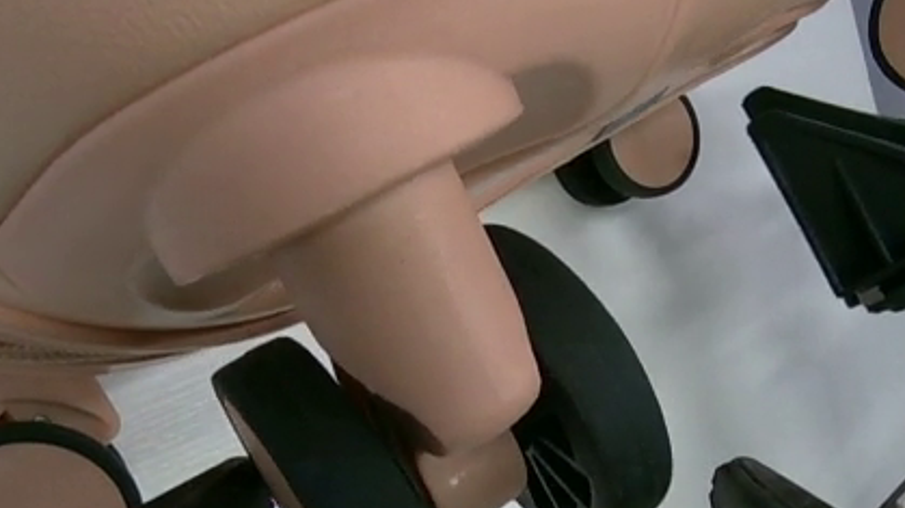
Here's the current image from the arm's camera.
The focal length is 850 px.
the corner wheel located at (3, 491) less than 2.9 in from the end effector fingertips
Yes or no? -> No.
